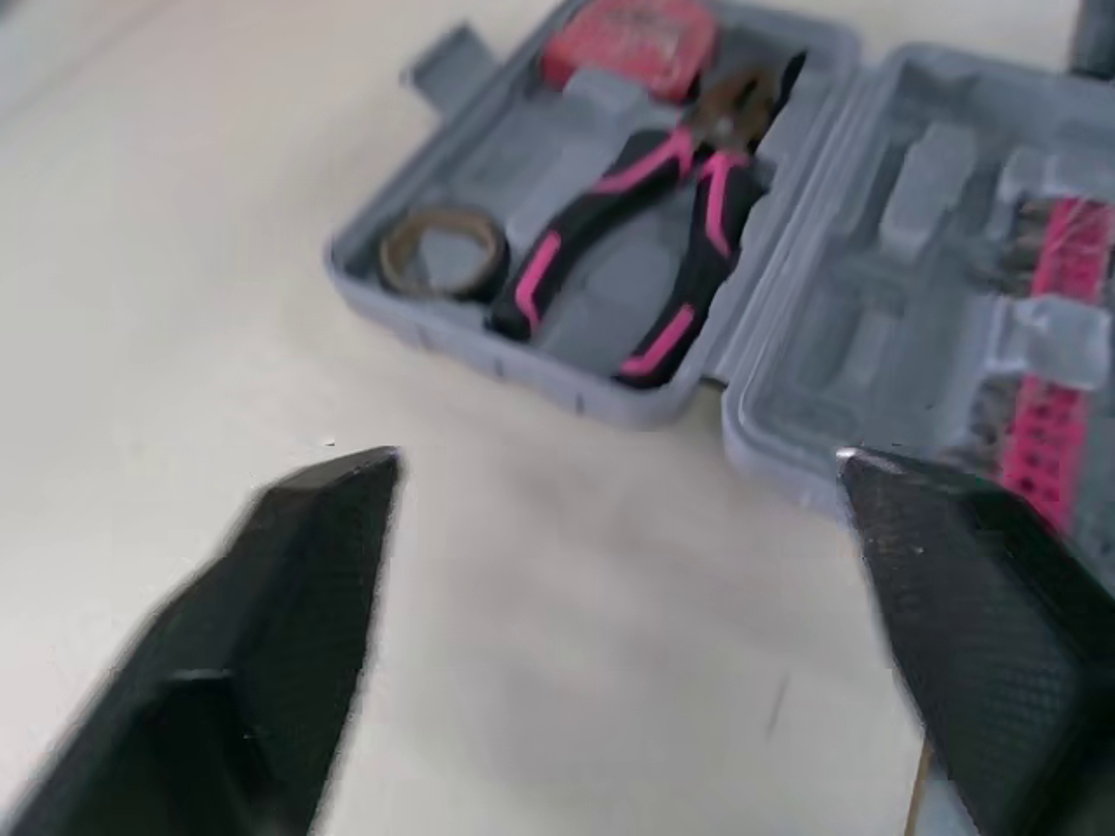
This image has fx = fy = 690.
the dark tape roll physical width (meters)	0.042
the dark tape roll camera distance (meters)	0.221
